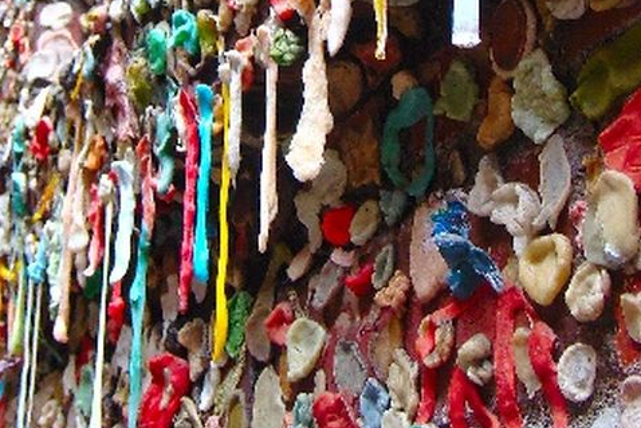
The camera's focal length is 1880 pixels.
depth to the stretched gum string @ [223, 235] (centimeters) = 95.3
lens-to-green gum blob @ [393, 148] distance (centimeters) = 92.3
estimated depth of point [554, 212] (centimeters) = 80.8
distance camera to point [409, 66] (centimeters) = 92.1
point [337, 267] camera depth (centimeters) = 96.8
distance from camera to point [256, 291] (centimeters) = 104.7
